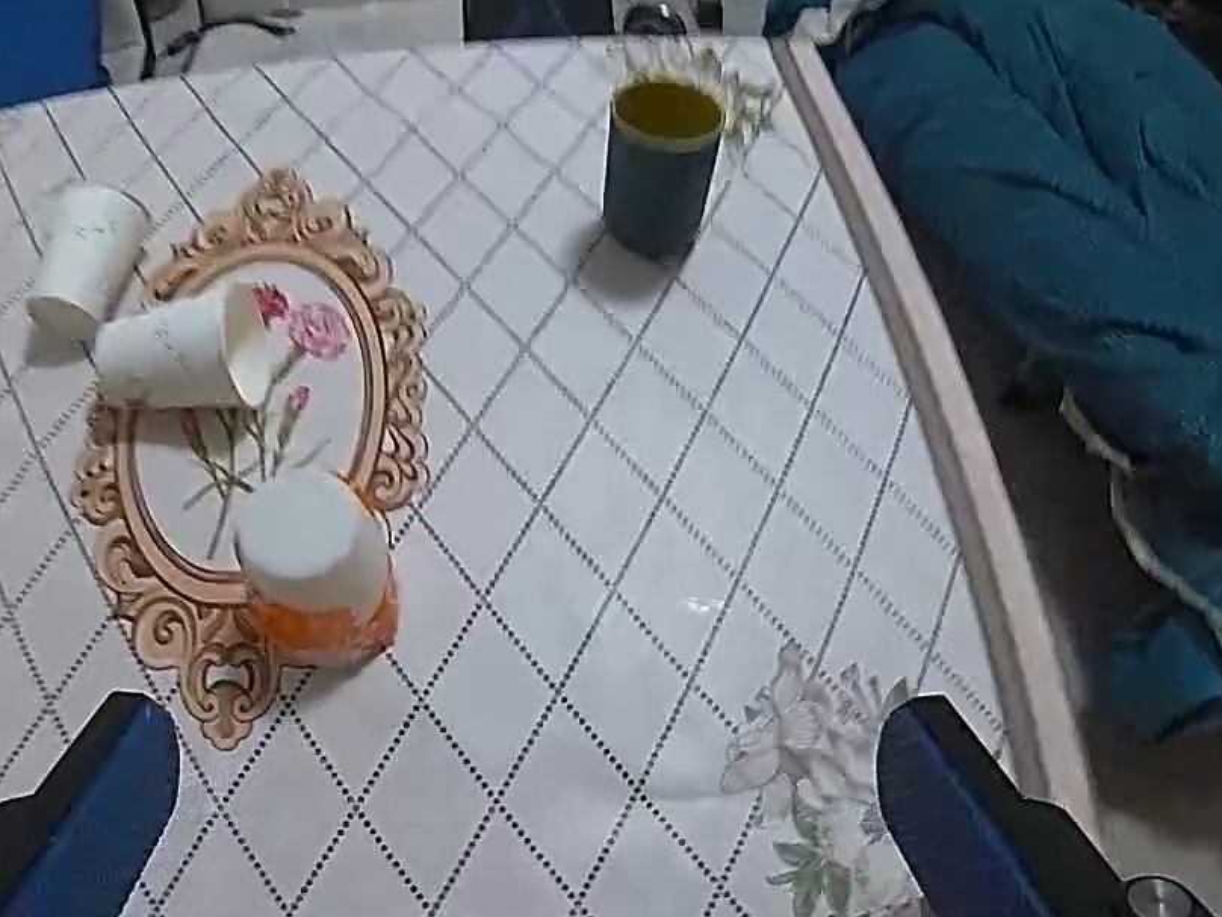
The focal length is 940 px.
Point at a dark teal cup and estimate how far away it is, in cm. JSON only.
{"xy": [661, 124], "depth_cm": 55.6}
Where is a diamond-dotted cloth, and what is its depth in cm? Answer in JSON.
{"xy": [678, 554], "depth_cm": 49.1}
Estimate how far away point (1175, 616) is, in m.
0.937
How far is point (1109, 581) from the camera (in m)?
1.258
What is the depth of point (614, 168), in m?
0.559
